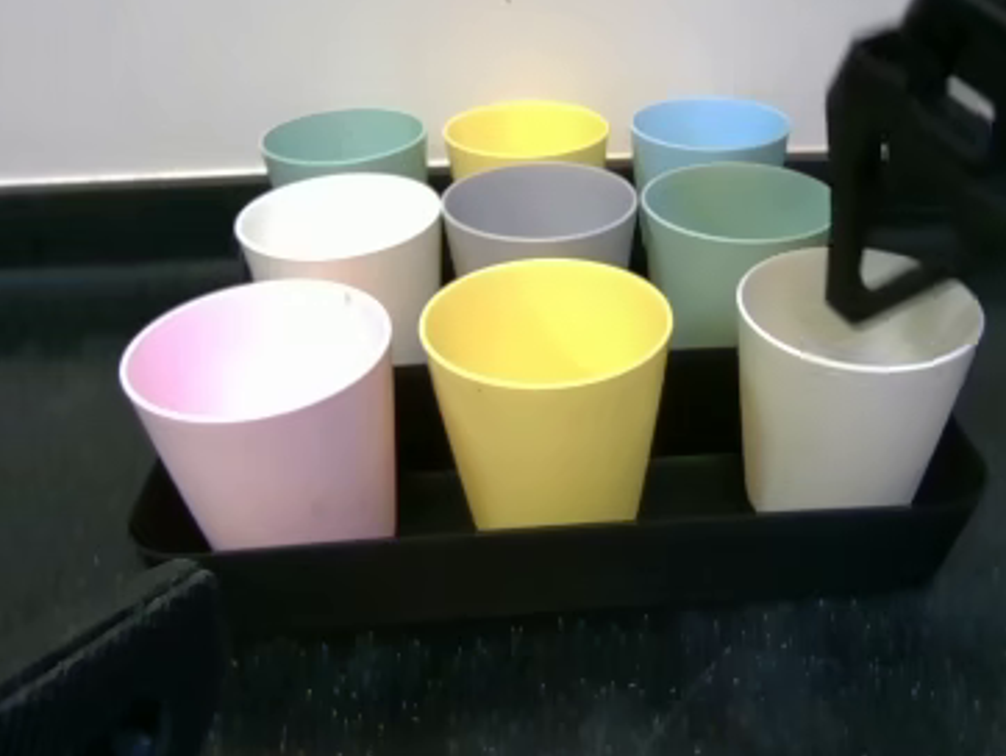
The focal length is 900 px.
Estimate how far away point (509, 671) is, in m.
0.27
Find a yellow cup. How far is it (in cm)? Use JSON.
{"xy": [546, 329], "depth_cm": 30.1}
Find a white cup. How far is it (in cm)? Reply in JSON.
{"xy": [848, 384], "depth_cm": 25.6}
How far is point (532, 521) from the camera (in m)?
0.27
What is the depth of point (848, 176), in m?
0.24
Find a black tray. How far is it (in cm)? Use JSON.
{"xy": [707, 551], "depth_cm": 27.5}
